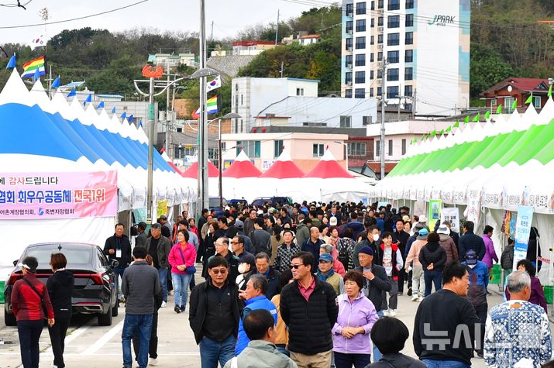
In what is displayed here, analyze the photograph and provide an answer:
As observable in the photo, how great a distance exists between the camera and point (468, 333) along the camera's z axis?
27.6ft

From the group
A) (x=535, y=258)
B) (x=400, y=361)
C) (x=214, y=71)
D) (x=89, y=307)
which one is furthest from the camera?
(x=214, y=71)

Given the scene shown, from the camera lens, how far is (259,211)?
118 ft

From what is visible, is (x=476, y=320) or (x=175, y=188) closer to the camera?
(x=476, y=320)

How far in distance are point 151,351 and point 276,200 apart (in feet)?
133

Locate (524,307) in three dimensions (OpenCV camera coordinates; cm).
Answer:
(210, 105, 831)

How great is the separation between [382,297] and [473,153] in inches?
812

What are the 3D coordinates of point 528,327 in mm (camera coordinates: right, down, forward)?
(2111, 1205, 8226)

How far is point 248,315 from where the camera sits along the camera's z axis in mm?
7036

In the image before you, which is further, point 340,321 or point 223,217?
point 223,217

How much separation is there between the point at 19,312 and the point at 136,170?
20.8 meters

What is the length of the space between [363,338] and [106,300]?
834cm

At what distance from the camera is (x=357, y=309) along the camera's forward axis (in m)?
9.89

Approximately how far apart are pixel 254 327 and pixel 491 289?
1865cm

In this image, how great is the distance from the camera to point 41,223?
2231cm

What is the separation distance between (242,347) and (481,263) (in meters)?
6.56

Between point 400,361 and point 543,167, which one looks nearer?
point 400,361

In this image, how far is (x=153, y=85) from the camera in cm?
3159

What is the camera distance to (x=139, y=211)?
2994 cm

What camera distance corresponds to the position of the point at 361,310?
988 cm

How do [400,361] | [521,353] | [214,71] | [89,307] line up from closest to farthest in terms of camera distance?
[400,361] → [521,353] → [89,307] → [214,71]

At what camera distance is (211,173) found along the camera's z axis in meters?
61.0

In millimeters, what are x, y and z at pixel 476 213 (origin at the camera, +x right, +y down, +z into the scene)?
(5181, 766, 25451)
